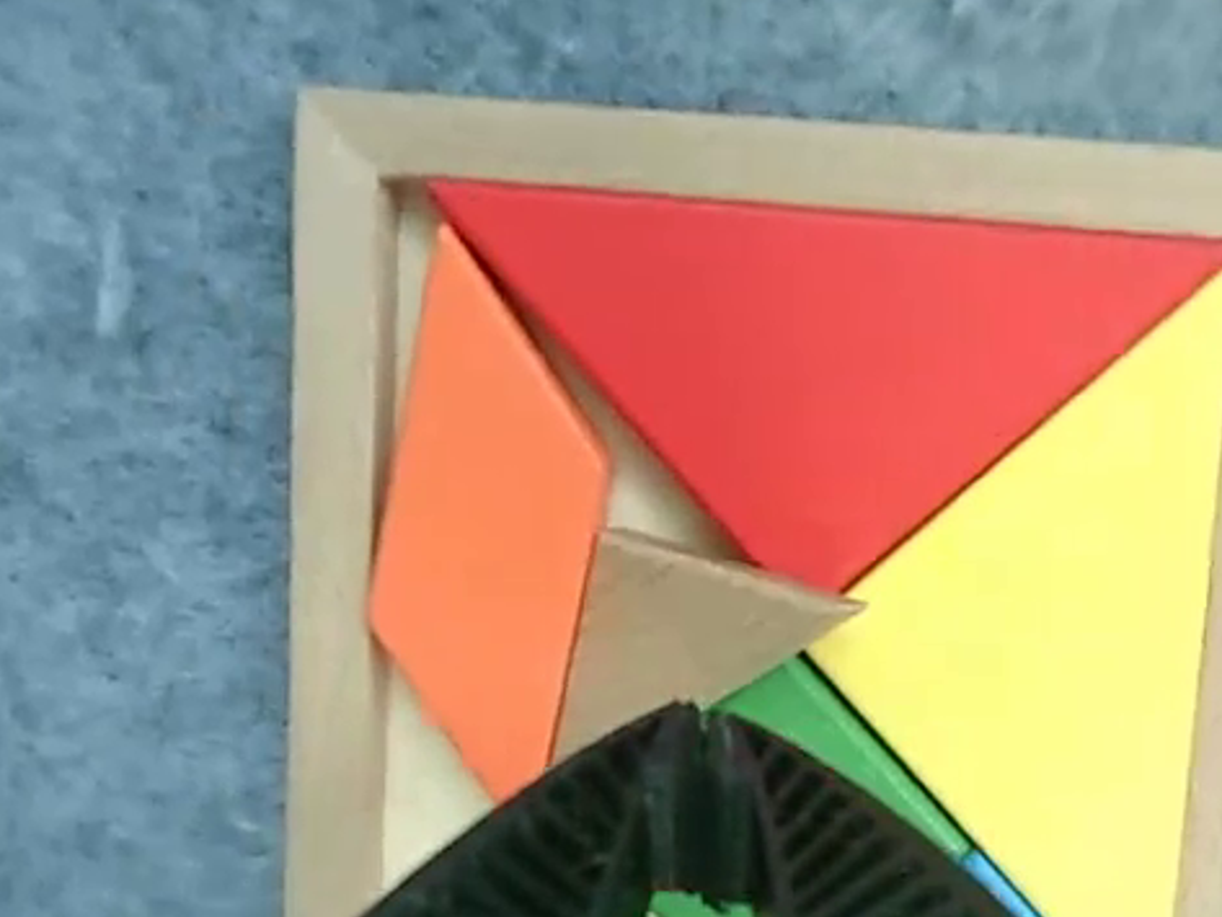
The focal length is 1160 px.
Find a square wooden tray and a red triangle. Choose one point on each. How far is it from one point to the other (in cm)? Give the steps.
Square wooden tray: pixel (339, 546), depth ≈ 14.5 cm
Red triangle: pixel (804, 339), depth ≈ 13.9 cm
Difference in the image plane ≈ 6.3 cm
Depth difference = 14.5 - 13.9 = 0.6 cm
Total distance = sqrt(difference in the image plane^2 + depth difference^2) = sqrt(6.3^2 + 0.6^2) = 6.3 cm
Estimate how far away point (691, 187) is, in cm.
13.9
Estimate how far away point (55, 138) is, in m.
0.146
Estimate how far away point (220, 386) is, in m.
0.149
